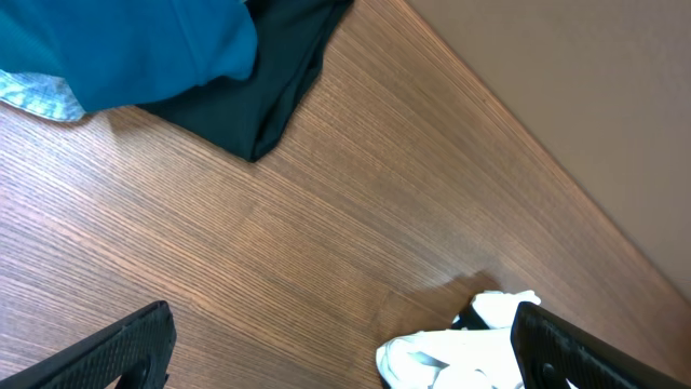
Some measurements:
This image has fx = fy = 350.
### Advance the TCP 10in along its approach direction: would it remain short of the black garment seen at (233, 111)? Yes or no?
no

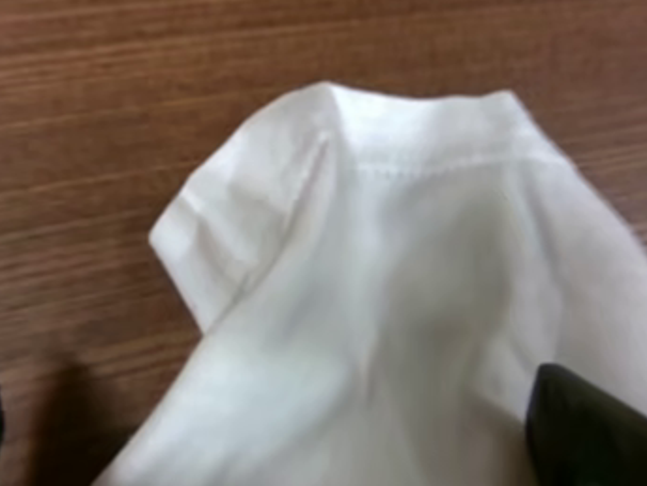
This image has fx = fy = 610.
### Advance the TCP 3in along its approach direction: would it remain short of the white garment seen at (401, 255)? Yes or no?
no

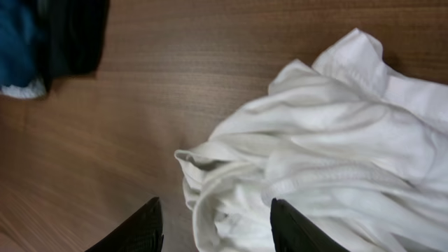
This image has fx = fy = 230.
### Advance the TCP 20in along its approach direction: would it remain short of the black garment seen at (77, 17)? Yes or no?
no

